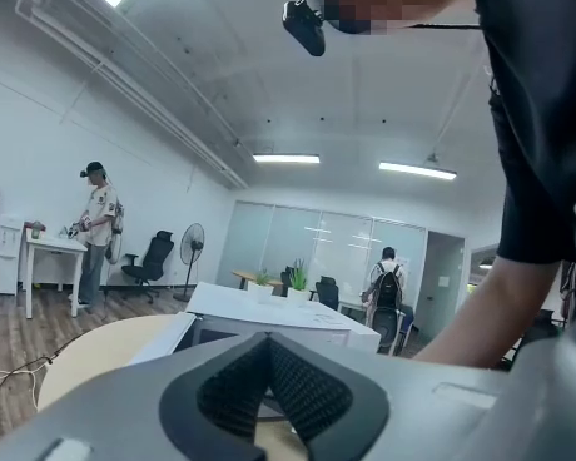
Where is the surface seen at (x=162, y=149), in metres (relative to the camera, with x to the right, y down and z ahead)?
(-2.236, -1.509, 2.866)

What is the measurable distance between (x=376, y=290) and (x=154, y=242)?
3636 mm

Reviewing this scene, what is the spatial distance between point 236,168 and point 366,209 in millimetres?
3459

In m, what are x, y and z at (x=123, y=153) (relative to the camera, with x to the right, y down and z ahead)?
(-2.486, -1.246, 2.193)

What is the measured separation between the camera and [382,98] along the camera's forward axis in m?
2.557

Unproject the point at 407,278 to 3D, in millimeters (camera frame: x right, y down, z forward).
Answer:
(2494, 959, 3510)

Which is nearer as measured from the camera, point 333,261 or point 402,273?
point 402,273

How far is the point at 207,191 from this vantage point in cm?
415.3

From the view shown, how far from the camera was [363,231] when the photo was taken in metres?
3.987

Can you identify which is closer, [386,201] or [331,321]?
[331,321]

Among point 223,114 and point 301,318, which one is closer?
point 301,318

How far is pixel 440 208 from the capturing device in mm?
3658

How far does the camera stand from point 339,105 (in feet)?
9.715

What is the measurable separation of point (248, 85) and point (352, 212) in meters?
3.276

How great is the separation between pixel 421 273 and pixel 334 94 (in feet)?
12.274

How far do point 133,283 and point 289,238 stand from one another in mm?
3362

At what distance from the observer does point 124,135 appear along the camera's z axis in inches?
84.48

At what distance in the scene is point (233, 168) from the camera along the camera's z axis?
15.778 ft

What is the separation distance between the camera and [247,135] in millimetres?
4210

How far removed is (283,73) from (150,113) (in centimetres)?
211.0

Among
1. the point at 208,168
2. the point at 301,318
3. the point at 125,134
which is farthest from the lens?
the point at 208,168

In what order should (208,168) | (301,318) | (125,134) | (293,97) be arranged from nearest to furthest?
(301,318), (125,134), (293,97), (208,168)

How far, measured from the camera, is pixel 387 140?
3.424m
